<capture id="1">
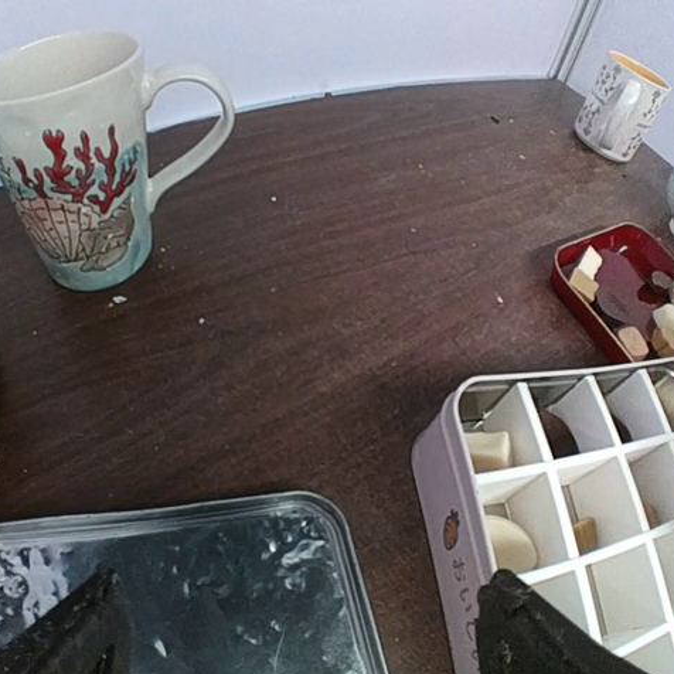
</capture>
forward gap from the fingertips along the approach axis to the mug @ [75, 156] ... 0.149 m
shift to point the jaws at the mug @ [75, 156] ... 0.107 m to the left; 0.091 m up
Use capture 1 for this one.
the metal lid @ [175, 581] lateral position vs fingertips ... 0.058 m to the left
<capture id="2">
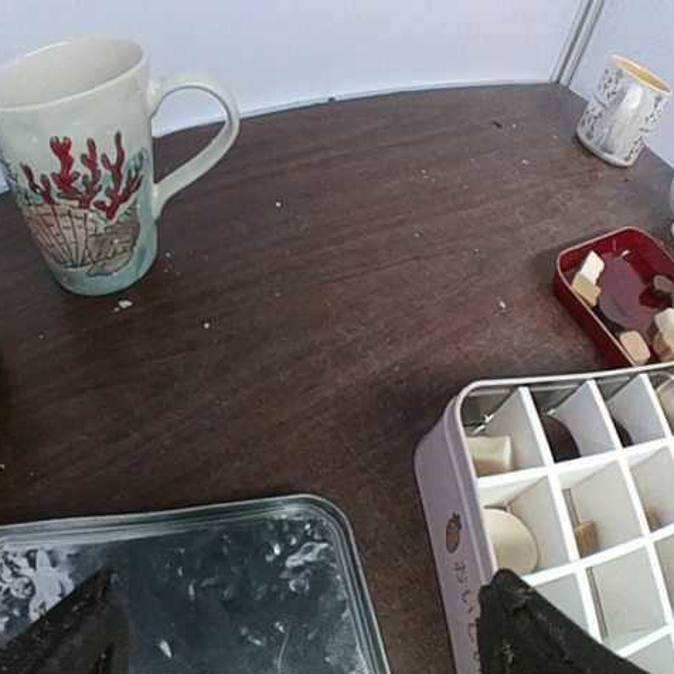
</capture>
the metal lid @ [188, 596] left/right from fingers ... 0.052 m to the left
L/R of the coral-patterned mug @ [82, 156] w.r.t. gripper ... left
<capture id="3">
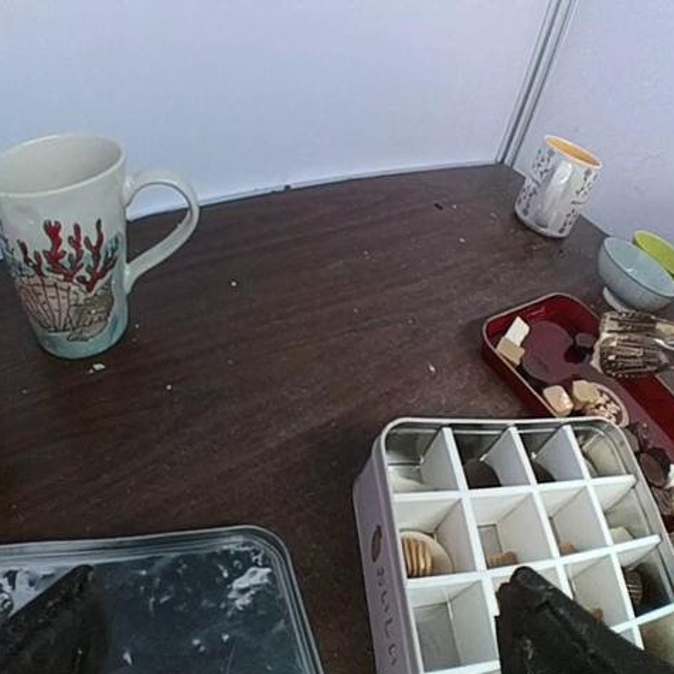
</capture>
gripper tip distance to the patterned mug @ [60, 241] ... 0.234 m
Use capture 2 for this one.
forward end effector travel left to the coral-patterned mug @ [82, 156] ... 0.151 m
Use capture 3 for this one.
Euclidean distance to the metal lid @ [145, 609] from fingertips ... 0.163 m
